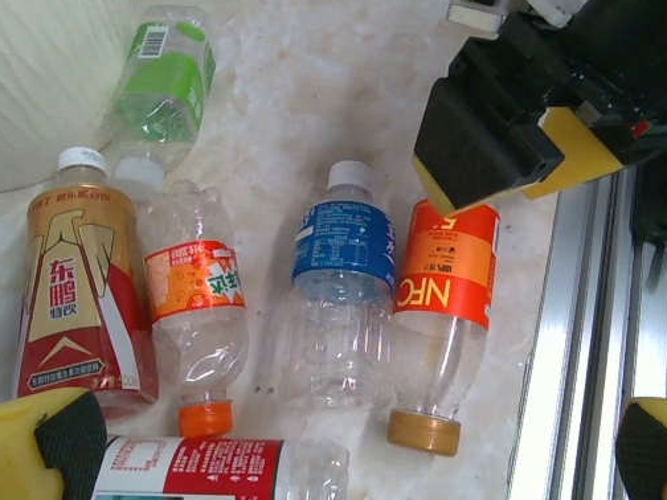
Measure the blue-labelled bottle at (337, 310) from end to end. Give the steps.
Real span: about 15.7 cm
Endpoints: (334, 406), (342, 162)
Span in pixels = sqrt((342 - 334)^2 + (406 - 162)^2) = 244 px
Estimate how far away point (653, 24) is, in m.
0.191
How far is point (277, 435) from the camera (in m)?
0.315
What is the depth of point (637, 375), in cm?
33.1
